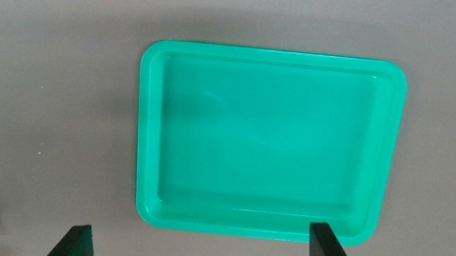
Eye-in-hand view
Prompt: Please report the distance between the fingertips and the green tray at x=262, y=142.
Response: 0.347 m.

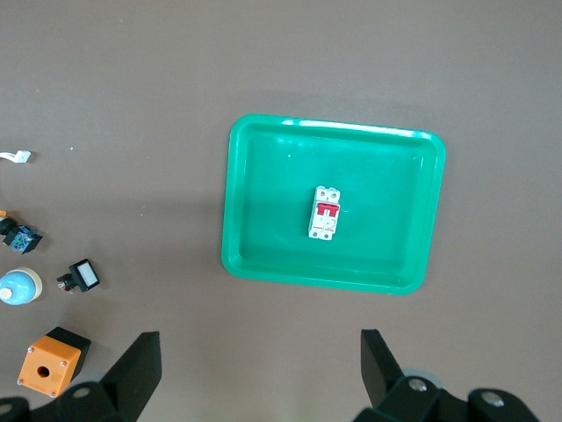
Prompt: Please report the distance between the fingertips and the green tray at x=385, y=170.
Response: 0.440 m.

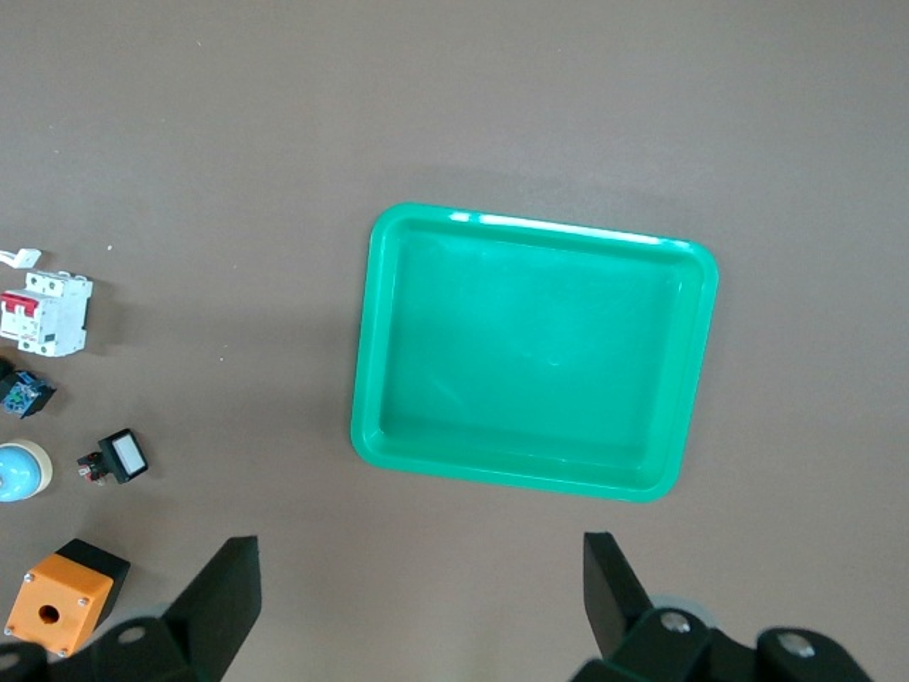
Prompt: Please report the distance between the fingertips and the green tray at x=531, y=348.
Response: 0.408 m.

